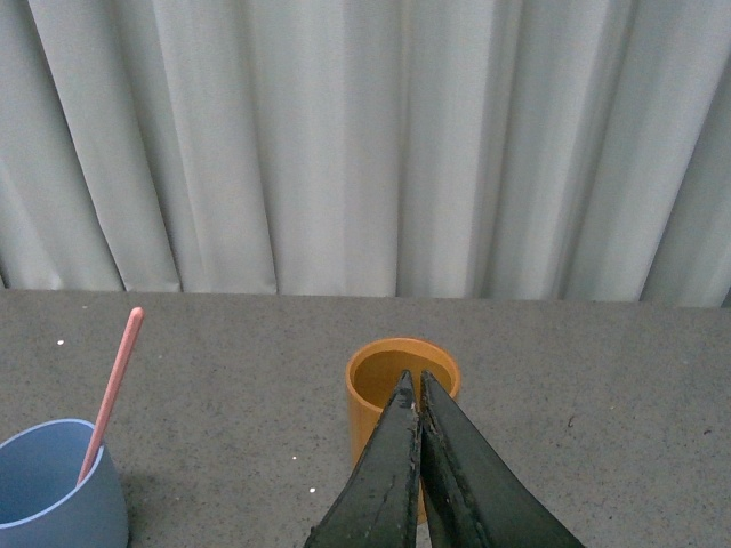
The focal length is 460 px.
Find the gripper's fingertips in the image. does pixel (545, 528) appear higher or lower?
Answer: In the image, pixel (545, 528) appears lower than the gripper's fingertips.
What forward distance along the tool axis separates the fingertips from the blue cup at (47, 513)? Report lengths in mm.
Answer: The blue cup at (47, 513) lies ahead of the gripper tips, along the gripper axis, by 74 millimeters.
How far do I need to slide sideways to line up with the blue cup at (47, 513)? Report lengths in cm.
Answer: For the fingers to line up with the blue cup at (47, 513), the hand should shift 18.4 centimeters to the left.
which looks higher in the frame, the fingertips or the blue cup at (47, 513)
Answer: The fingertips are higher in the frame.
